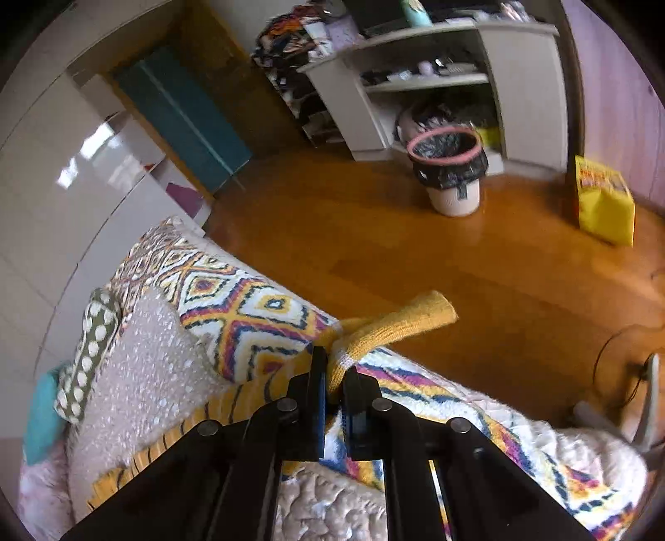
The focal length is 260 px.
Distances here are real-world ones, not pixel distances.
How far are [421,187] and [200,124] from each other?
2642mm

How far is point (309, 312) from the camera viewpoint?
0.920 feet

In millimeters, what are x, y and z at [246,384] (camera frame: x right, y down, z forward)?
(-70, 83, 200)

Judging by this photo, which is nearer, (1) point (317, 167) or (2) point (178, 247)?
(2) point (178, 247)

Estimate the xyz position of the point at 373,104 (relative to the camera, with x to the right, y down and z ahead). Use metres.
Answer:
(0.231, -0.936, 1.056)

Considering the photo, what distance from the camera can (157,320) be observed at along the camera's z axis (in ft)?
1.22

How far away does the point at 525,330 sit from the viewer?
1.730ft

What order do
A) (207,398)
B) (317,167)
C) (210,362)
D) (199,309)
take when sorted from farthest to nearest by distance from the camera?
(317,167) → (199,309) → (210,362) → (207,398)

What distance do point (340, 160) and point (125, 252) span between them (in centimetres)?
175.9

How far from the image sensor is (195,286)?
1.257 feet

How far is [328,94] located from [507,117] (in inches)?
35.52

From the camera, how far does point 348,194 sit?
128.3 centimetres

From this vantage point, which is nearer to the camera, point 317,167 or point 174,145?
point 317,167

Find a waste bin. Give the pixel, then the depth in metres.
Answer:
(450, 170), 0.677 metres

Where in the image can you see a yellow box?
[602,204]

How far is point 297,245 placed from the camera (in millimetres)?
1232

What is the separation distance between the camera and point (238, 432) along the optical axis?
0.224 ft

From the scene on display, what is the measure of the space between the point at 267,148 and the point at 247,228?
1446mm

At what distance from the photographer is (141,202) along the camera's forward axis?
59.57 inches
